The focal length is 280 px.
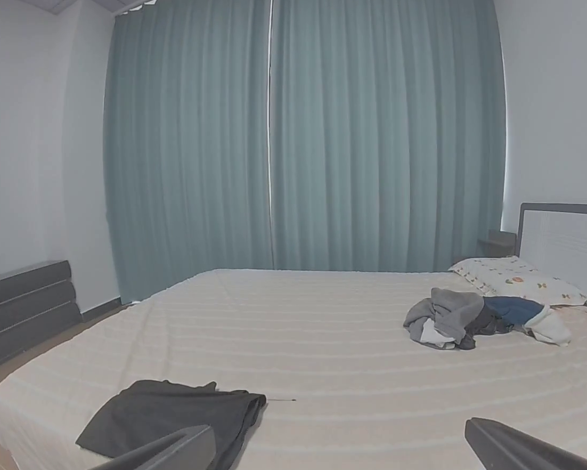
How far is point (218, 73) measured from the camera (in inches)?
81.24

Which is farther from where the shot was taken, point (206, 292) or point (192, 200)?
point (192, 200)

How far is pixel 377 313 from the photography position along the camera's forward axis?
935 mm

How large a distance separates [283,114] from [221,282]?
1.258m

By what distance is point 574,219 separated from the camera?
89.4cm

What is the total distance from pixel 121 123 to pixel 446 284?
2.874 metres

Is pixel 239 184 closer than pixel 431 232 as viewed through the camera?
No

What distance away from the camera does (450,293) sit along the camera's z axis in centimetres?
73.2

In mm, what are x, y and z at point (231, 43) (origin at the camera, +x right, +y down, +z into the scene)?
(-509, -1510, 2013)

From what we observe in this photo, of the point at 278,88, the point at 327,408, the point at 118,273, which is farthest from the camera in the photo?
the point at 118,273

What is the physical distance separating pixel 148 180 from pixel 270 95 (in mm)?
1213

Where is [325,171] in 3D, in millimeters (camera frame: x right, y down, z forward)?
(220, -450, 1951)

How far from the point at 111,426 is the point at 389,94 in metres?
2.168

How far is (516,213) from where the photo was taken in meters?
1.493

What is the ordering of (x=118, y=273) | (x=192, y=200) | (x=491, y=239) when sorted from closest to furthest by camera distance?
1. (x=491, y=239)
2. (x=192, y=200)
3. (x=118, y=273)

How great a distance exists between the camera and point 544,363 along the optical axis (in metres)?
0.479

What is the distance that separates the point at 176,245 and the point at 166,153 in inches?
30.04

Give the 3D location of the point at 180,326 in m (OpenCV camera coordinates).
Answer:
(-0.395, 0.299, 0.889)

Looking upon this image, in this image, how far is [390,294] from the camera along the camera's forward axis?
3.770 feet

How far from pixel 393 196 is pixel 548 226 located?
3.311 ft

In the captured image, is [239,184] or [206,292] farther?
[239,184]

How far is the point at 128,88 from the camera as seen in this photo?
2276 mm

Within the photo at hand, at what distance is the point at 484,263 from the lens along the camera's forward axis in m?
1.277
